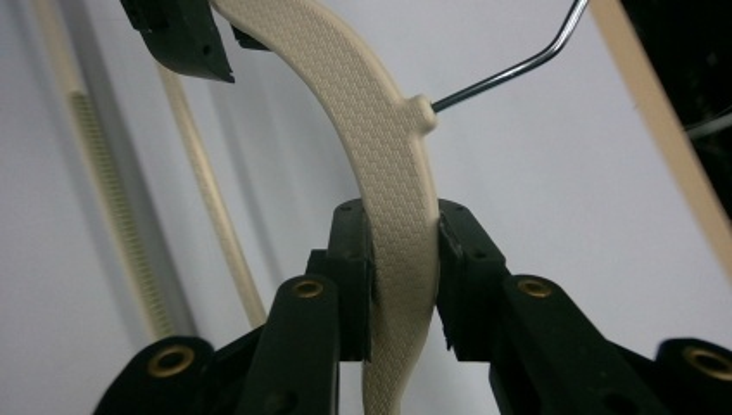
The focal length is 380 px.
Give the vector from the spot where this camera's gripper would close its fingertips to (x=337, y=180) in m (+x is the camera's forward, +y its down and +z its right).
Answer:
(0.096, -0.021, -0.024)

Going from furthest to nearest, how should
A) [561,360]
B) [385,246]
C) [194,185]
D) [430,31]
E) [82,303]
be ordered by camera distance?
[430,31]
[194,185]
[82,303]
[385,246]
[561,360]

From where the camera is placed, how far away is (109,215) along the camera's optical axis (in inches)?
6.50

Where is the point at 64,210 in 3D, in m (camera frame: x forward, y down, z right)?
(0.160, 0.001, -0.129)

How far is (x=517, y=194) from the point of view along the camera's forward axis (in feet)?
0.820

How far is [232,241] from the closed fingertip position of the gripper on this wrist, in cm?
9.9

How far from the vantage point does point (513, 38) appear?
299 mm

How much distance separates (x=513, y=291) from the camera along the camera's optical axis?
68 millimetres

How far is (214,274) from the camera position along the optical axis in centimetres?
17.3

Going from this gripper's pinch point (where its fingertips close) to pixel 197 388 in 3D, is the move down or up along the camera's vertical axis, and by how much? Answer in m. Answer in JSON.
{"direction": "down", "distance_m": 0.019}

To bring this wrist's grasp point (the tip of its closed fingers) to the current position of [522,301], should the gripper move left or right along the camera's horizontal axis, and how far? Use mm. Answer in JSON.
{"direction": "right", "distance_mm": 19}

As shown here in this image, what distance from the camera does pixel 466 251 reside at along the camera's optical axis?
0.245 feet

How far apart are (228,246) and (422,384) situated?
0.118 metres

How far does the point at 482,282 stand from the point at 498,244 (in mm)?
170

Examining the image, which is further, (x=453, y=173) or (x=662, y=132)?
(x=662, y=132)

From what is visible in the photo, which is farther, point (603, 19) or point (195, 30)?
point (603, 19)

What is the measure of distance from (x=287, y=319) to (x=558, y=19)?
374 millimetres

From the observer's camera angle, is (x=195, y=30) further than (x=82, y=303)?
No

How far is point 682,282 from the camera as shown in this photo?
281mm

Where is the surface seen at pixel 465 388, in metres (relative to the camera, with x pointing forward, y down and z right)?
(0.197, 0.095, 0.053)

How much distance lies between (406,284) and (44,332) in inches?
5.94

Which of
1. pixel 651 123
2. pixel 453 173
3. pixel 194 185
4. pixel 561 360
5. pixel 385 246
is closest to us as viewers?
pixel 561 360

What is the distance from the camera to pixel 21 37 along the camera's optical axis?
175 millimetres

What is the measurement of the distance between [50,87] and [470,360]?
0.692ft

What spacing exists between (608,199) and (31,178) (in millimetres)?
347

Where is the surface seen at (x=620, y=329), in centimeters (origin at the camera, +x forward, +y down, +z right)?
(24.6, 8.1, 16.8)

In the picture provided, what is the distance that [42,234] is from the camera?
155mm
